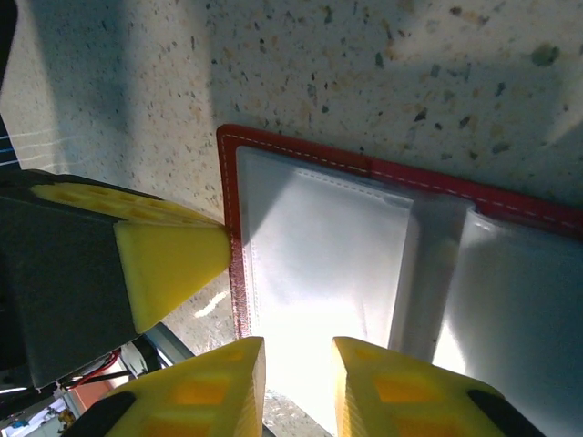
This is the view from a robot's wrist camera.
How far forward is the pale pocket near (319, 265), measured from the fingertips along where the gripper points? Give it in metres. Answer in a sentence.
The pale pocket near (319, 265) lies ahead of the gripper tips, along the gripper axis, by 0.025 m.
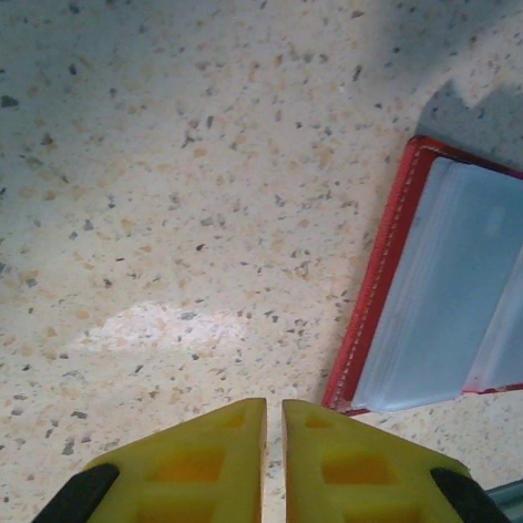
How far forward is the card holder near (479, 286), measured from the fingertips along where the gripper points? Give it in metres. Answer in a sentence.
The card holder near (479, 286) lies ahead of the gripper tips, along the gripper axis, by 0.078 m.
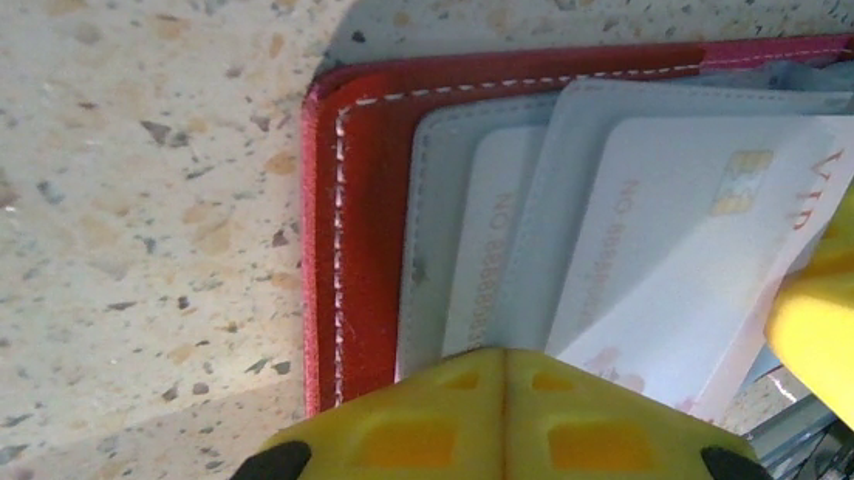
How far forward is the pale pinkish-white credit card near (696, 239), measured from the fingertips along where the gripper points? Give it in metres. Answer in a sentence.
The pale pinkish-white credit card near (696, 239) lies ahead of the gripper tips, along the gripper axis, by 0.016 m.
